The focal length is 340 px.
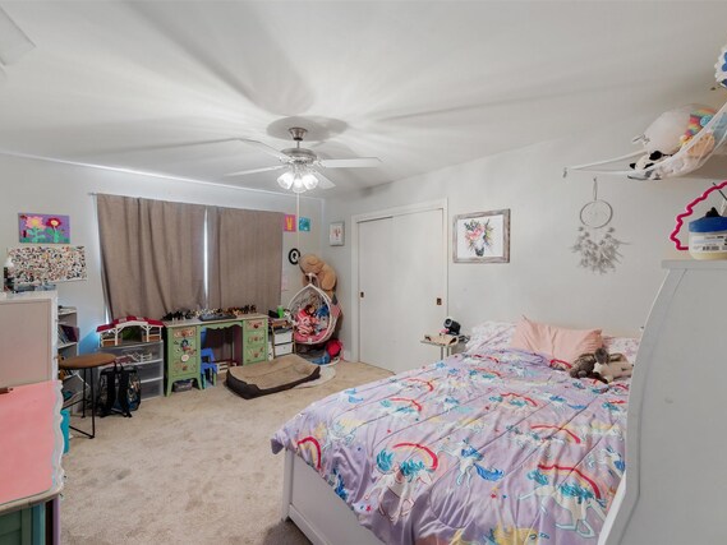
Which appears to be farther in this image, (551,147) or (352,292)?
(352,292)

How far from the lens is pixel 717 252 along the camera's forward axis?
0.72m

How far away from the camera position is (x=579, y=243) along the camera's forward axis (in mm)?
2652

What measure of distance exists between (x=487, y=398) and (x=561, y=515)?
838 mm

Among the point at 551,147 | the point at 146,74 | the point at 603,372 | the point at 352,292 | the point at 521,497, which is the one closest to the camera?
the point at 521,497

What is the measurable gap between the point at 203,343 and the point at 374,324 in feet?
6.89

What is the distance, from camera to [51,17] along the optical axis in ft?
4.51

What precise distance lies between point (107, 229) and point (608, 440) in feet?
14.2

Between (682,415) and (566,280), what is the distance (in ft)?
7.73

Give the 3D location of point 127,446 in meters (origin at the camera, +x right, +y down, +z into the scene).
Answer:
(-1.73, 1.28, 2.53)

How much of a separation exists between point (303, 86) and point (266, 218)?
9.54 feet

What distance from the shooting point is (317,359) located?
4.62 m

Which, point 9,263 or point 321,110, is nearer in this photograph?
point 321,110

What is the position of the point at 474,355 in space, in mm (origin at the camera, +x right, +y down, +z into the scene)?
(885, 662, 2716)

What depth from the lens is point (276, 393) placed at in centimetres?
351

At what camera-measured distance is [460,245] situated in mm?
3442

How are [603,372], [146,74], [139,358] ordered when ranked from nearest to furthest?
[146,74]
[603,372]
[139,358]

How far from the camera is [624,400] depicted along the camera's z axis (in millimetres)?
1832

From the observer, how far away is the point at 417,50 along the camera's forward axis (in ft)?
5.16

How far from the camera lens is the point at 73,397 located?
3.05 meters

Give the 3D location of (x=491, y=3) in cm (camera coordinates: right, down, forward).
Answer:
(49, -103, 130)

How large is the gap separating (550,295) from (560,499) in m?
2.06

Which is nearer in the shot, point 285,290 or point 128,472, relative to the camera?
point 128,472
